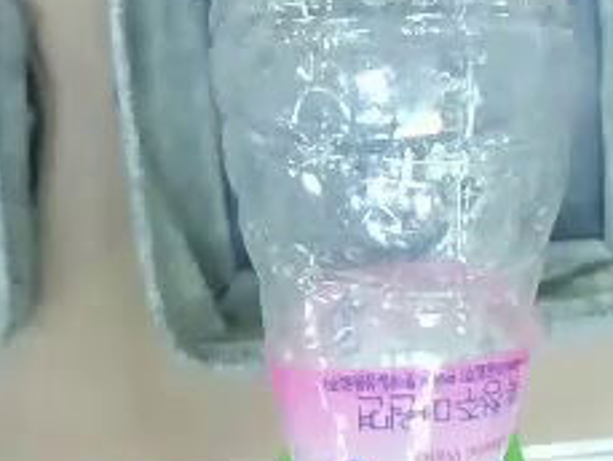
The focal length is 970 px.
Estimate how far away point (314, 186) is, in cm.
10.8
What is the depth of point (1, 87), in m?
0.460
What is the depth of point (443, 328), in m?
0.108
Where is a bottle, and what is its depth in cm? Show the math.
Pixel: (394, 41)
Edge pixels: (247, 247), (544, 247)
Apparent size = 544 - 247 = 297 px
Real size: about 3.5 cm
Depth = focal length * real size / apparent size = 970 * 3.5 / 297 = 11.4 cm
